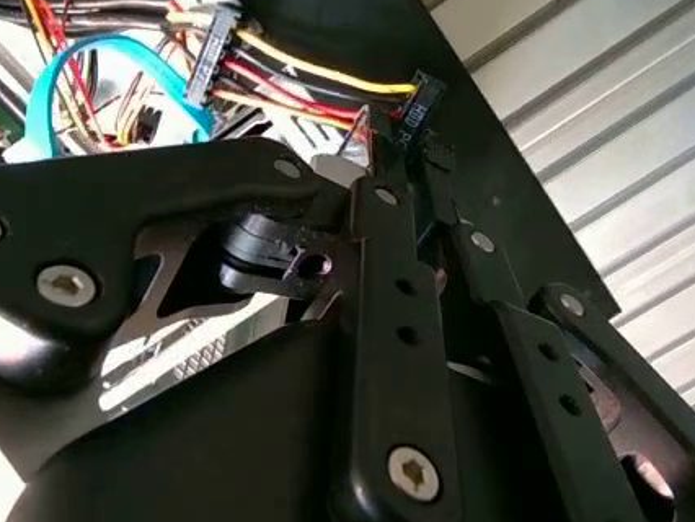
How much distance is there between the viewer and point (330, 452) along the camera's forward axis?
71 mm

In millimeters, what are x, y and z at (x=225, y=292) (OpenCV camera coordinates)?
(-21, 5, 112)

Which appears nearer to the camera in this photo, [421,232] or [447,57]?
[421,232]

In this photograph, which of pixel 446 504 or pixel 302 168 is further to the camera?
pixel 302 168

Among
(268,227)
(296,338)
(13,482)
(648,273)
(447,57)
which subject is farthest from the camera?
(648,273)

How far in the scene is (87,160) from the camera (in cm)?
8.9

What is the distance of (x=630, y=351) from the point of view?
11.4cm

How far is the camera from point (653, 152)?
36.1 centimetres

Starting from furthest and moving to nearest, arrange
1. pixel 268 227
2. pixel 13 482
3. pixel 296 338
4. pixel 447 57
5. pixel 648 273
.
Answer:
pixel 648 273, pixel 447 57, pixel 268 227, pixel 296 338, pixel 13 482

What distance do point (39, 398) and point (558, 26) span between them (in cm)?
32.2

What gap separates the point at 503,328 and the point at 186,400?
4.8cm

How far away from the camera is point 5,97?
319 millimetres

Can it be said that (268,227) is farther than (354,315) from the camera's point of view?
Yes

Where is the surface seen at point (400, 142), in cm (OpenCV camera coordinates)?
(1.2, -2.7, 14.7)

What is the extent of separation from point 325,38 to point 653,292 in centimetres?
33.0

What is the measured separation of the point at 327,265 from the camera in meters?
0.11

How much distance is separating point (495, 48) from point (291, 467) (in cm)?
30.3

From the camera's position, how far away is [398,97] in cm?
16.0

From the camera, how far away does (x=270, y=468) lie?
0.220ft

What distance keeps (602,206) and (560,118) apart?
63 millimetres

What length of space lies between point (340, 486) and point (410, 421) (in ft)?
0.04

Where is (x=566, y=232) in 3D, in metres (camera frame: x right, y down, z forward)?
(0.064, -0.008, 0.185)

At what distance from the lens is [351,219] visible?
106 mm
